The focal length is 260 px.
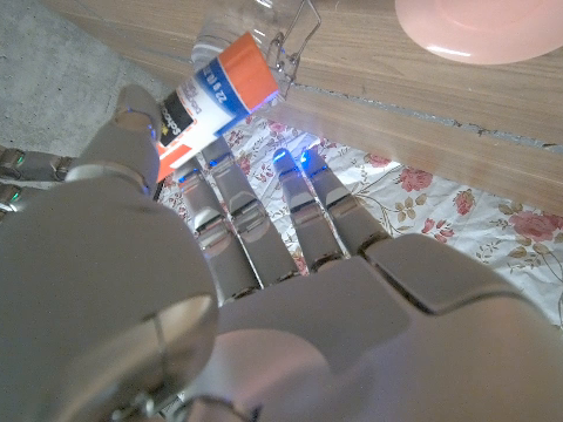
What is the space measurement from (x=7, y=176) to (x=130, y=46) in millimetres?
571

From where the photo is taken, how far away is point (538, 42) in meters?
0.158

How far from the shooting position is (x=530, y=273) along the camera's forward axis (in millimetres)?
449

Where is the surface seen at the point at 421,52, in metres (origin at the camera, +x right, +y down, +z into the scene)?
(0.117, -0.122, 0.223)

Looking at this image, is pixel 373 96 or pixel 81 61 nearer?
pixel 373 96

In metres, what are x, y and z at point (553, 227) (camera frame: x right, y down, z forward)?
(0.466, 0.027, 0.454)

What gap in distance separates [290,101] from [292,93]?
0.138 feet

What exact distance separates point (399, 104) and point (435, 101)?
1.91 inches

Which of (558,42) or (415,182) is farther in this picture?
(415,182)

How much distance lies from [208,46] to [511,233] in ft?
1.853

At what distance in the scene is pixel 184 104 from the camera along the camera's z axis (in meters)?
0.116

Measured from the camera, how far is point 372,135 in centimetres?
47.7

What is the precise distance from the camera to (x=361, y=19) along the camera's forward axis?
0.217 meters

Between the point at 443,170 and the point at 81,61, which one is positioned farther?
the point at 81,61

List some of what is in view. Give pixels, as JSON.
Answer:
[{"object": "glue stick", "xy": [217, 96]}]

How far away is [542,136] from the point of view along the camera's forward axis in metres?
0.261

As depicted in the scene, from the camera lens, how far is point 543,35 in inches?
6.04

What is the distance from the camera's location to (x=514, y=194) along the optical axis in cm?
44.9
